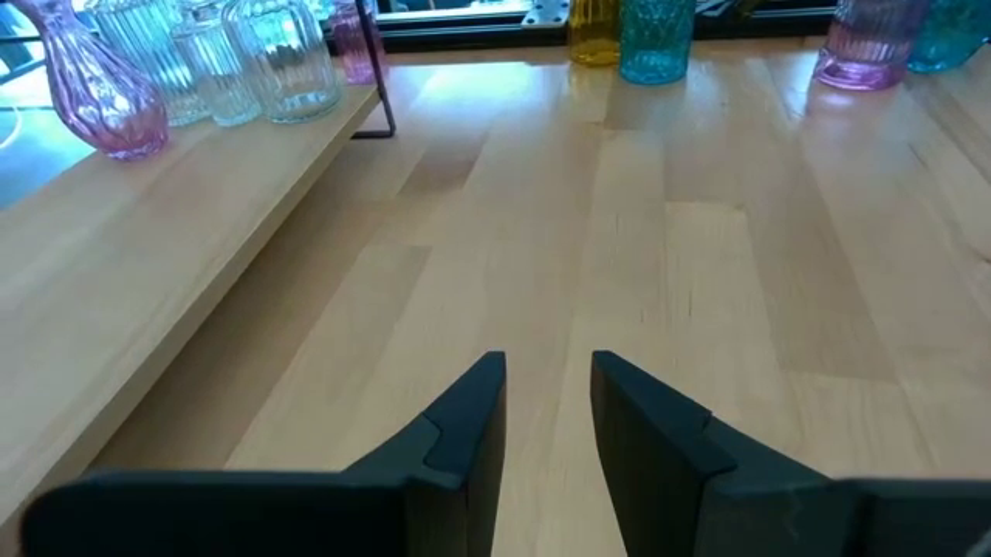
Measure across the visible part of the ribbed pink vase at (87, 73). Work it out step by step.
True span ~ 5.2 cm
Opposite edges: (54, 106), (110, 51)
Apparent span = sqrt((110 - 54)**2 + (106 - 51)**2) = 78 px
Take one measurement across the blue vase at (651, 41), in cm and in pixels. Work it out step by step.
True span ~ 5.9 cm
Opposite edges: (622, 41), (690, 43)
Apparent span = sqrt((690 - 622)**2 + (43 - 41)**2) = 68 px
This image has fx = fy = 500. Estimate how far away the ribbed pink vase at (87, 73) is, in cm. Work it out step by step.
Depth = focal length * true span / apparent span = 500 * 5.2 / 78 = 33.3 cm
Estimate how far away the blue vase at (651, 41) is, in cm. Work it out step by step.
Depth = focal length * true span / apparent span = 500 * 5.9 / 68 = 43.4 cm
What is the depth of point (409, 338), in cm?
26.2
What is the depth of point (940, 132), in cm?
34.6
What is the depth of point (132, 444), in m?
0.232
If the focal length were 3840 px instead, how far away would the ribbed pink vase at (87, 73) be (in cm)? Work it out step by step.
Depth = focal length * true span / apparent span = 3840 * 5.2 / 78 = 256.0 cm
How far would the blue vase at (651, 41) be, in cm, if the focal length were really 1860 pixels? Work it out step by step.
Depth = focal length * true span / apparent span = 1860 * 5.9 / 68 = 161.4 cm
